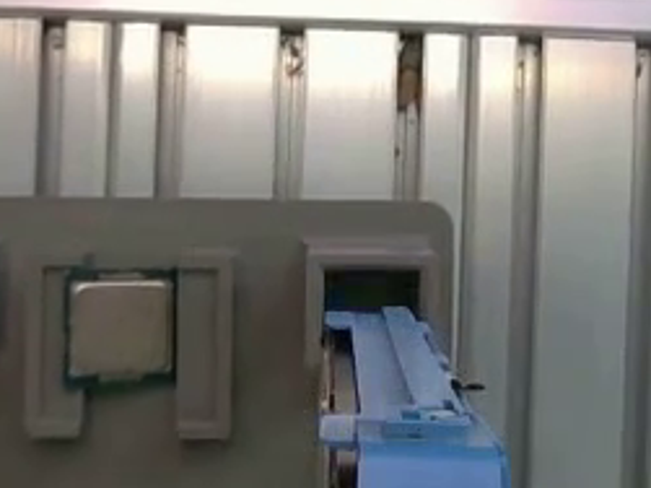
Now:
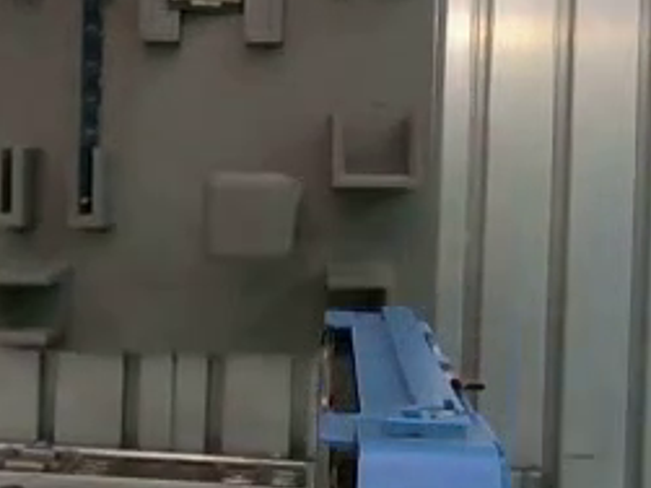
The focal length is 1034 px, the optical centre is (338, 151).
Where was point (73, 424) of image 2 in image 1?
out of view
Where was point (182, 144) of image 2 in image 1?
out of view
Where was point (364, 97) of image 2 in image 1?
out of view
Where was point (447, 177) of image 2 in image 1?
out of view
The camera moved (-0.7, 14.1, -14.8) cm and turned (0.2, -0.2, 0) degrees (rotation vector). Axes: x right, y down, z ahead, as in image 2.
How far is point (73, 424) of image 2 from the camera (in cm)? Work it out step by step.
In image 1: out of view, so can't triangulate
Estimated depth: about 48.6 cm
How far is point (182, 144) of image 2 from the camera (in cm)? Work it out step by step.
In image 1: out of view, so can't triangulate
Estimated depth: about 48.1 cm
